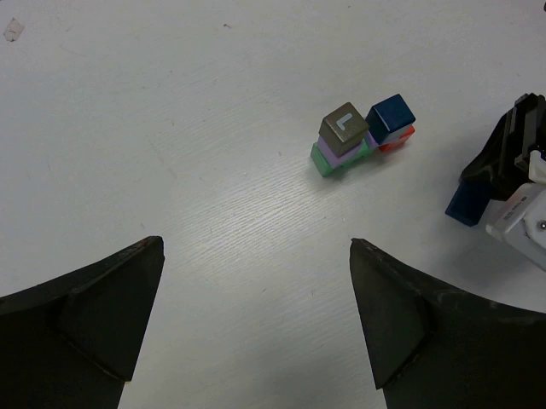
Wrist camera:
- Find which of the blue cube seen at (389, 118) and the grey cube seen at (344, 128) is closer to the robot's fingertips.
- The grey cube.
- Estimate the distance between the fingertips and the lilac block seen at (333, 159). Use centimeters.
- Roughly 18.6 cm.
